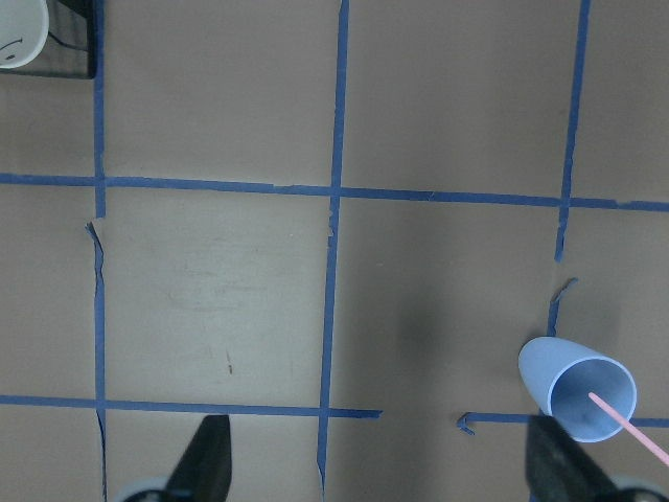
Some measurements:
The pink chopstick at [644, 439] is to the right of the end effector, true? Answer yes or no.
yes

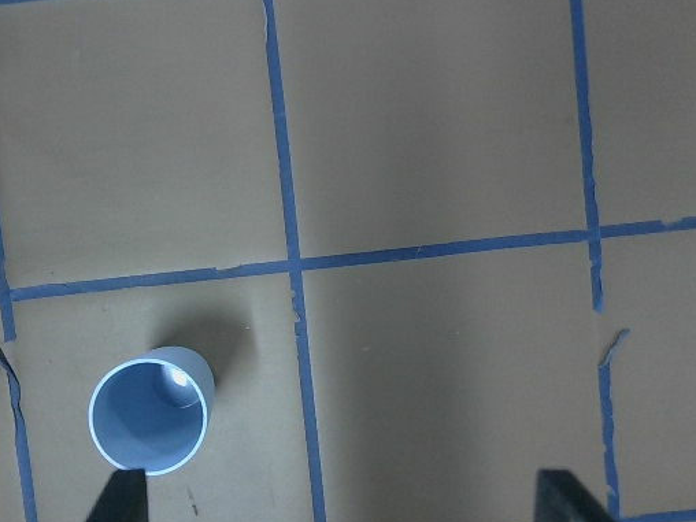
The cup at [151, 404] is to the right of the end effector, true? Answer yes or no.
no

